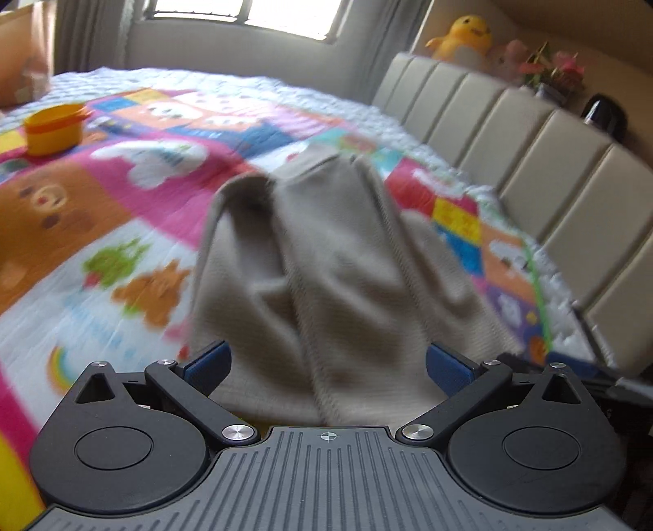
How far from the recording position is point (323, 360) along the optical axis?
0.648 feet

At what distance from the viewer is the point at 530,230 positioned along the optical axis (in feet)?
2.001

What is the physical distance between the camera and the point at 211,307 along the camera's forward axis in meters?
0.189

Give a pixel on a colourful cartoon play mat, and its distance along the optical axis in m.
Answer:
(123, 213), 0.257 m

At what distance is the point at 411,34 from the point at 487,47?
805 millimetres

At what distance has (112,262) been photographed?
0.215m

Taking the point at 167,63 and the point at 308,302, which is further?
the point at 167,63

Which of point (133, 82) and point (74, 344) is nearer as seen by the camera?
point (74, 344)

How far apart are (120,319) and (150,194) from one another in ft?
0.572

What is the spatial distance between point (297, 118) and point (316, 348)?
64.4 cm

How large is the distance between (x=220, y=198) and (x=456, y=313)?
0.820ft

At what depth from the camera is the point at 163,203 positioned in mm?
294

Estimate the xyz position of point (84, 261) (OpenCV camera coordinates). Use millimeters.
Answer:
(-209, -7, 200)

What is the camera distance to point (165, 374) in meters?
0.082

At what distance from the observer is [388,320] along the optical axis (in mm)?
235

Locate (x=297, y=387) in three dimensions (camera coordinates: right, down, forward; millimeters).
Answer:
(-20, 75, 186)

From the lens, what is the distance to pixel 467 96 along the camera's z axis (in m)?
0.789

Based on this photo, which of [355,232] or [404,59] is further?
[404,59]
